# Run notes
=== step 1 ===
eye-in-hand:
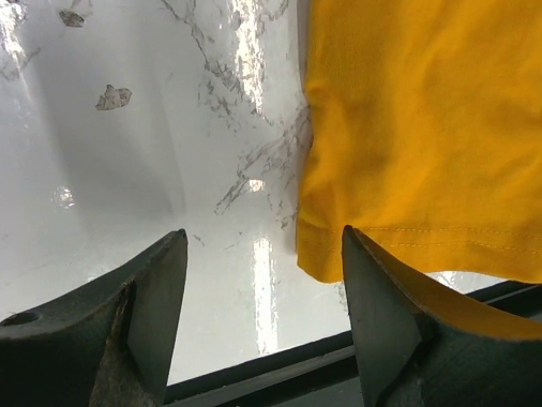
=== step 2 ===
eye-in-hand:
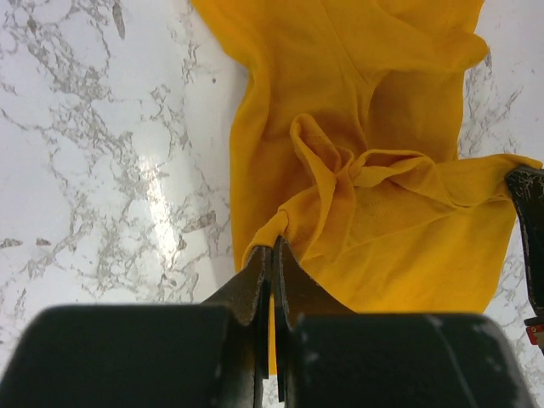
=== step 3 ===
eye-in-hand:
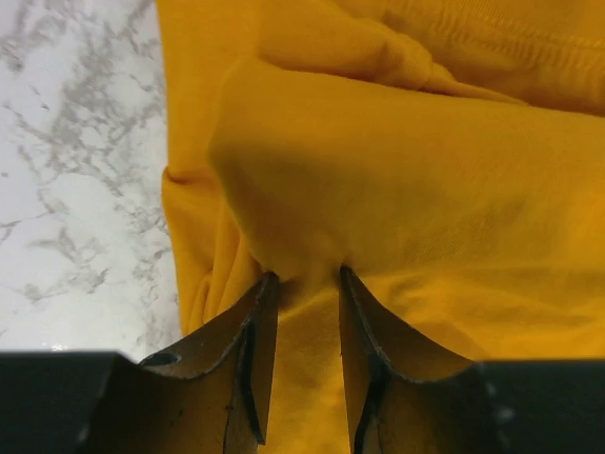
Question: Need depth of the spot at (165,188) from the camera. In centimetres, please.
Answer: 14.8

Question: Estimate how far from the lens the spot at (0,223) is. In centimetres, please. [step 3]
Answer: 16.2

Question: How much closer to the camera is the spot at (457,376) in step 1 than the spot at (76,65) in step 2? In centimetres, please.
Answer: 13.9

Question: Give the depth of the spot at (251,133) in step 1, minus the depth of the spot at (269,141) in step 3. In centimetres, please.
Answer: 2.2

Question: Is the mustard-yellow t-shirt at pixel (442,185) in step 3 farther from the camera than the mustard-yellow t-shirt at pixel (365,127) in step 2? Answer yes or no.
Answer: No.

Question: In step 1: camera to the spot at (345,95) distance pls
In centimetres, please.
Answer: 14.3

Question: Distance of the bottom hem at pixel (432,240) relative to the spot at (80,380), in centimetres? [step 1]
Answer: 15.1

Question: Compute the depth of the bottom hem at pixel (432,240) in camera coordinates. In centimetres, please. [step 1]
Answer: 18.1

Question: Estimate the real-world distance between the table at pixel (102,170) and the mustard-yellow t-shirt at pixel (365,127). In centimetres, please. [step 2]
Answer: 17.9

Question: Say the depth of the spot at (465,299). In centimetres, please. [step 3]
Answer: 16.1

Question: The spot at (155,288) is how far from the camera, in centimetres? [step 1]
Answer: 11.0

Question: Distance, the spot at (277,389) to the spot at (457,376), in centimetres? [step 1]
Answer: 19.0

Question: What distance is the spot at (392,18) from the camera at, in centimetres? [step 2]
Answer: 20.3

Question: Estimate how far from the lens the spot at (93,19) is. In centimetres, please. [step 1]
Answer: 11.5

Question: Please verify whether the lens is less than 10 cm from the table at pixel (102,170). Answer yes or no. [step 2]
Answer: No.

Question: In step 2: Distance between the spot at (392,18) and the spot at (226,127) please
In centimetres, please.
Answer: 12.4

